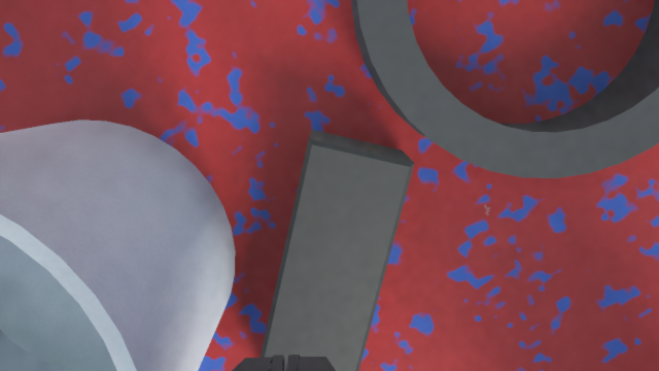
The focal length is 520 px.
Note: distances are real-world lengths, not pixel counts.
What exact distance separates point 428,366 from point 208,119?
0.356 feet

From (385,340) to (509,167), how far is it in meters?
0.073

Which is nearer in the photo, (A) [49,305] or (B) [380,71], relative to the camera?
(B) [380,71]

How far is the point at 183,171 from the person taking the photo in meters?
0.148

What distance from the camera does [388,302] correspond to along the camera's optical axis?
16.9 cm

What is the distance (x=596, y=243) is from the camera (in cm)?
16.5

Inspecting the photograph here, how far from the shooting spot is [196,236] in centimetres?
12.9

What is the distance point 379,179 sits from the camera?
0.439ft

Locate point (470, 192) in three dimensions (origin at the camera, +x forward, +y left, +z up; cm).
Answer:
(16.1, -4.4, -0.2)

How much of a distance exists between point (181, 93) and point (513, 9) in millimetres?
101

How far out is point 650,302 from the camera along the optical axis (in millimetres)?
169

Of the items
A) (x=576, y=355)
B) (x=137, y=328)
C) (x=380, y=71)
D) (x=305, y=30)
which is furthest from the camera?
(x=576, y=355)

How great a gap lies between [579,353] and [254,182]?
122 mm

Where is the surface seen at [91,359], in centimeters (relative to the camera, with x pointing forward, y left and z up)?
(16.8, 7.8, -5.7)

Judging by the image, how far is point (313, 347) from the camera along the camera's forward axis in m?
0.144

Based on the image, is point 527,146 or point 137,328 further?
point 527,146

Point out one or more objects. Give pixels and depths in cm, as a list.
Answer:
- block [337,249]: 13.8 cm

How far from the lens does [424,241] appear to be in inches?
6.47
